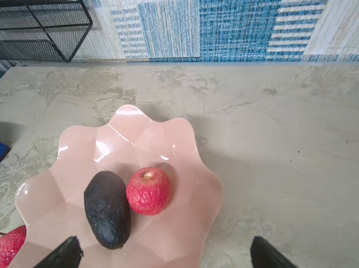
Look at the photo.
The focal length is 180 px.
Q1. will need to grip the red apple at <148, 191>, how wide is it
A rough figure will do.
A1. 6 cm.

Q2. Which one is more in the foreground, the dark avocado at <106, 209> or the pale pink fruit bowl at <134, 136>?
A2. The dark avocado.

